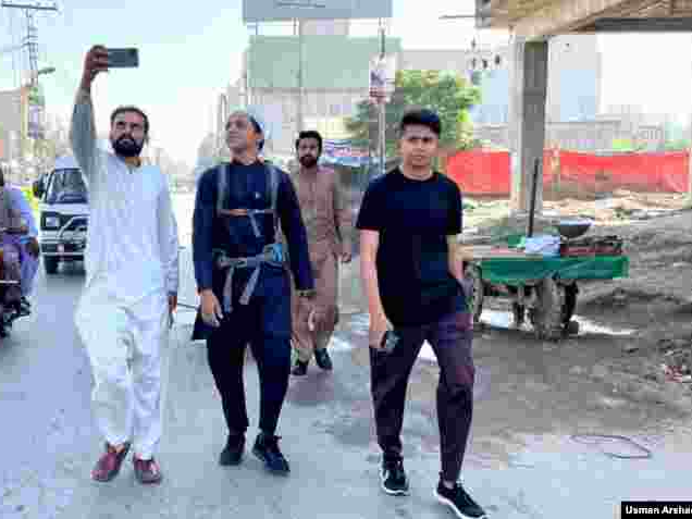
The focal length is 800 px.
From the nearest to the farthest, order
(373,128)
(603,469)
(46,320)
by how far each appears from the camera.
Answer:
1. (603,469)
2. (46,320)
3. (373,128)

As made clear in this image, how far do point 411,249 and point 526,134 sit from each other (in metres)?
18.7

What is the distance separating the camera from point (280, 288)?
3975mm

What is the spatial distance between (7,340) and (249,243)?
443cm

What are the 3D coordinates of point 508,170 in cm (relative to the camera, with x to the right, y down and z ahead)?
(661, -366, 3348)

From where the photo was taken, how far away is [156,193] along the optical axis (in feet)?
12.5

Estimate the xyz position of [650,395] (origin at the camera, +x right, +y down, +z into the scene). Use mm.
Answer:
(2094, 944, 5765)

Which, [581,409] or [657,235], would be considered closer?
[581,409]

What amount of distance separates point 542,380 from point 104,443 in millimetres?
3482

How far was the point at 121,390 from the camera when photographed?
371cm

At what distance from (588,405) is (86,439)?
10.7 feet

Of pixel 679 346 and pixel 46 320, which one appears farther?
pixel 46 320

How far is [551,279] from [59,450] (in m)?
4.71

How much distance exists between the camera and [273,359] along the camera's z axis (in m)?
3.95

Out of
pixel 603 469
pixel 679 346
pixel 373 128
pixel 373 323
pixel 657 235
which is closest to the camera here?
pixel 373 323

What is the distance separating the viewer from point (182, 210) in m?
37.4

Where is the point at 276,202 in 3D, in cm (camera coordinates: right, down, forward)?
(-35, -29, 403)

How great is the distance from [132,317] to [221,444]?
3.63ft

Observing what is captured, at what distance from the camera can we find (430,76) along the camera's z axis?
4846 centimetres

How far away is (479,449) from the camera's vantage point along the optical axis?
4465 millimetres

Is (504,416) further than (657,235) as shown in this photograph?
No

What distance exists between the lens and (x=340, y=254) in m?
6.29

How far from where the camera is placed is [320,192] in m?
6.30
